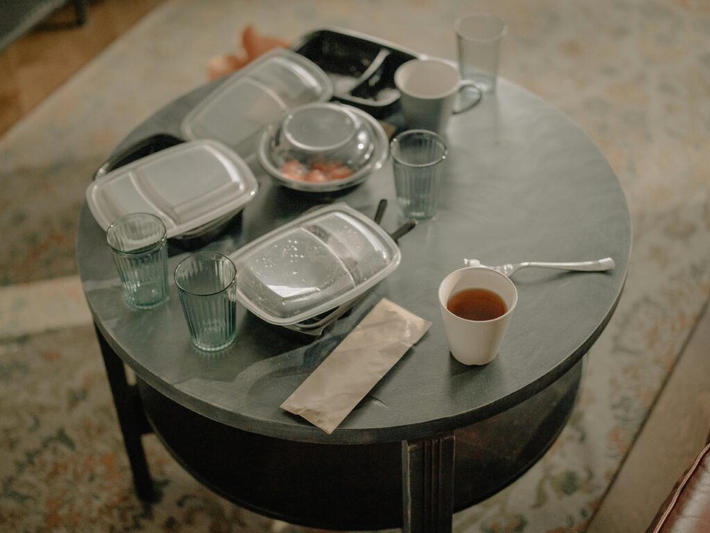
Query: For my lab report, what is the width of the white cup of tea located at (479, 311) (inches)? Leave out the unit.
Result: 3.0
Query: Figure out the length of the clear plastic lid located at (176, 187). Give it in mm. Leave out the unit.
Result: 198
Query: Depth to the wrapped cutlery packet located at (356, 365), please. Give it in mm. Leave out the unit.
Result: 1326
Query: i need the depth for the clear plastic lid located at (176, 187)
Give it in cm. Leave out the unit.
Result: 148.1
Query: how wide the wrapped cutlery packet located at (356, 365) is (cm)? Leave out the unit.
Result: 5.6
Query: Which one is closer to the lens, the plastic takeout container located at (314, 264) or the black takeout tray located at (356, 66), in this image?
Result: plastic takeout container
